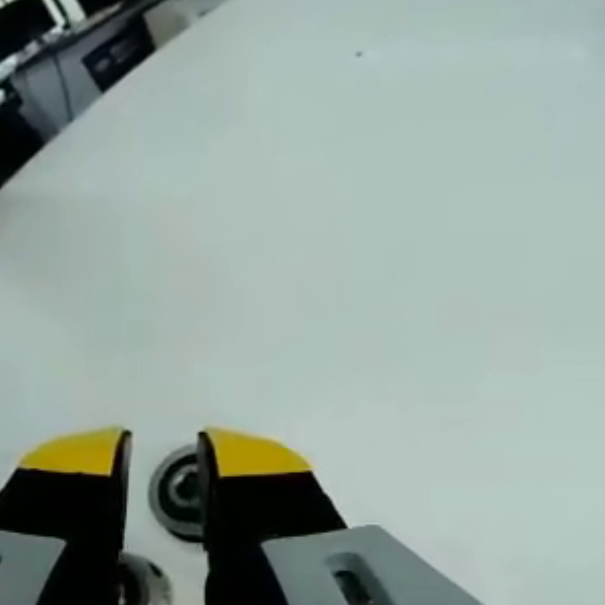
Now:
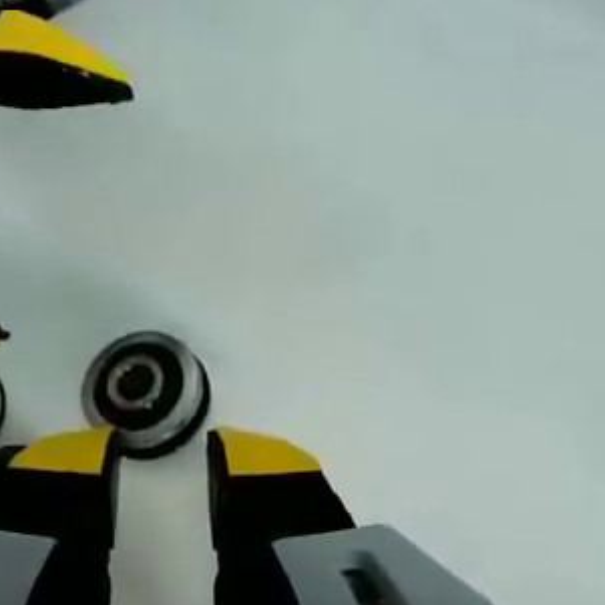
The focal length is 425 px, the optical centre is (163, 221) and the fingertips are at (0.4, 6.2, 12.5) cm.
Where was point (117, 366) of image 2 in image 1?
[175, 474]
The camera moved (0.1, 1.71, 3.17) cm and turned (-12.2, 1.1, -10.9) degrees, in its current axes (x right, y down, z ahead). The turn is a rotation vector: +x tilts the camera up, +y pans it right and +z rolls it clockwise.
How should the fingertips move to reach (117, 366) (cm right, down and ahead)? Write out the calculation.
Match in image 1: (175, 474)
Lens distortion: too large to triangulate
Estimated depth ≈ 13.6 cm
Right of the camera ≈ -1.5 cm
Down from the camera ≈ 4.9 cm
Offset = (right, down, depth) - fingertips = (-1.5, 4.9, 13.6) - (0.4, 6.2, 12.5) = (-1.9, -1.3, 1.1) cm
Is that point where the fingertips would close? maybe
